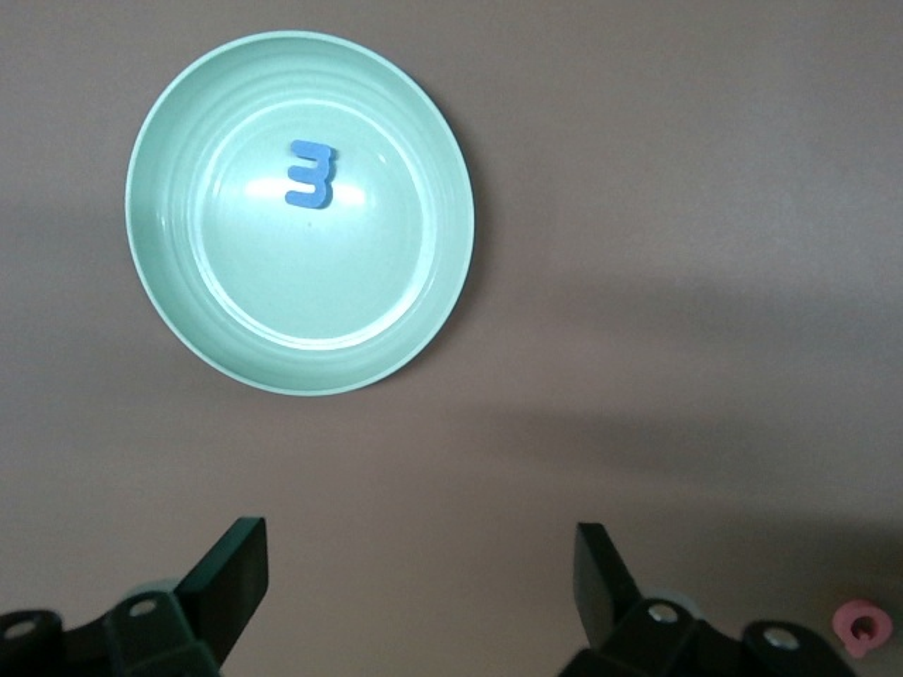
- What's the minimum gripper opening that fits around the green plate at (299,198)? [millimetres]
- about 198 mm
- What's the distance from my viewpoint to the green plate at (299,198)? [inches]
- about 12.5 in
